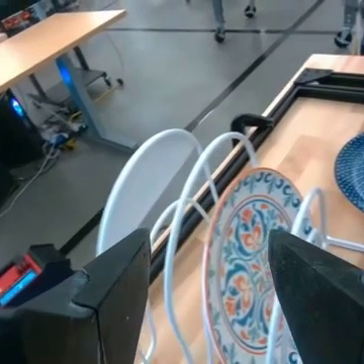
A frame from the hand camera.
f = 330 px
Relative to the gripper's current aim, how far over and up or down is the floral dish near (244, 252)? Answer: 45mm right, then 99mm down.
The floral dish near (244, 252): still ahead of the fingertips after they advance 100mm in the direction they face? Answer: Yes.
